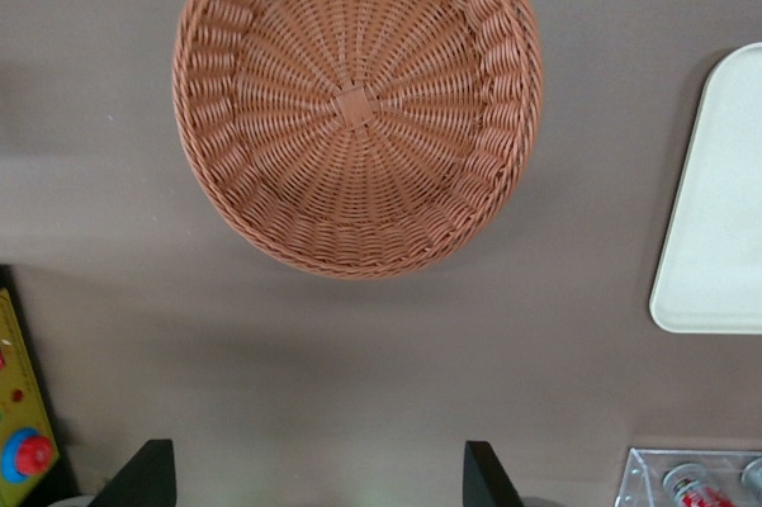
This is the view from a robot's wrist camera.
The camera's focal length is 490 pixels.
Input: Distance of the basket at (x=356, y=108) from the gripper fingertips?
Output: 347mm
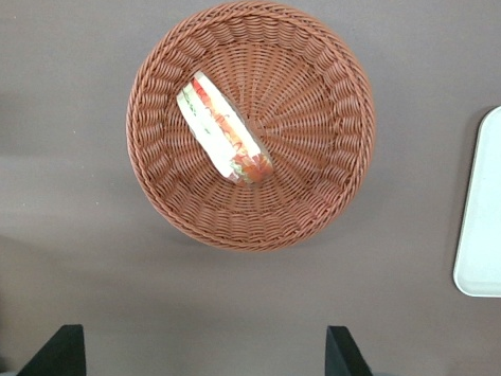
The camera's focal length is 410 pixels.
Input: Distance of the basket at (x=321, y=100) from the gripper fingertips?
Output: 411mm
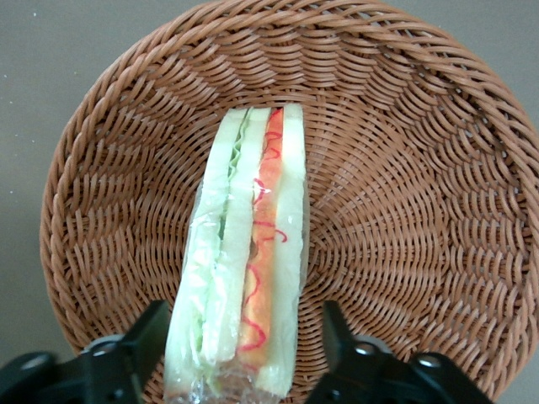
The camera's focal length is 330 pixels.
Input: Distance of the wrapped sandwich at (x=249, y=279) from the gripper fingertips?
Output: 41mm
